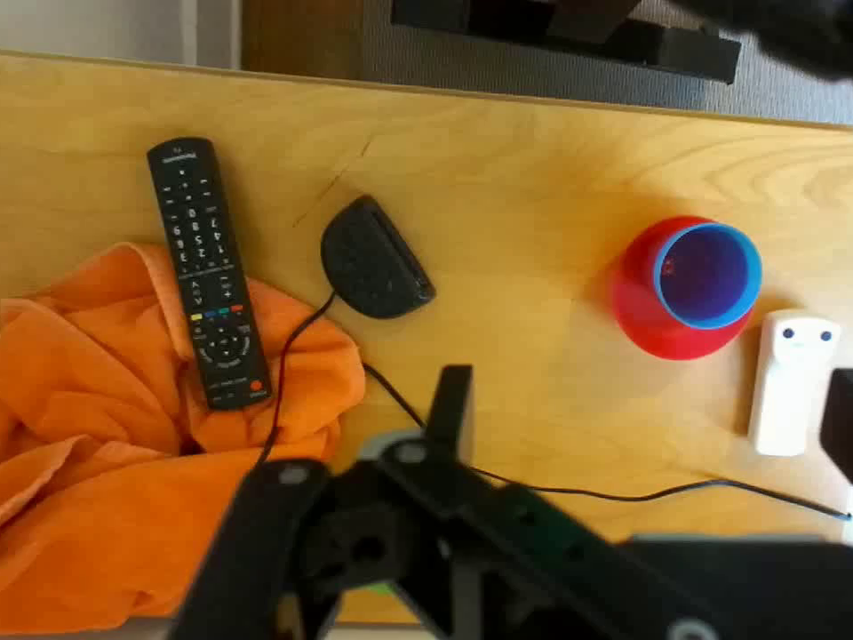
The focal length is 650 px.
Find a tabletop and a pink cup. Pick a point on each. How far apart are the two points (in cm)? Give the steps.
Tabletop: at (521, 294), depth ≈ 56.8 cm
Pink cup: at (647, 311), depth ≈ 51.0 cm
Difference in the image plane ≈ 10.0 cm
Depth difference = 56.8 − 51.0 = 5.8 cm
Distance = √(difference in the image plane² + depth difference²) = √(10.0² + 5.8²) = 11.6 cm
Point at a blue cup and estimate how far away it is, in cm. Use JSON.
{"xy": [708, 275], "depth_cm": 51.8}
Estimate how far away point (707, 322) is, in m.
0.481
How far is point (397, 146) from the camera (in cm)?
53.7
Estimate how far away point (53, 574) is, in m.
0.447
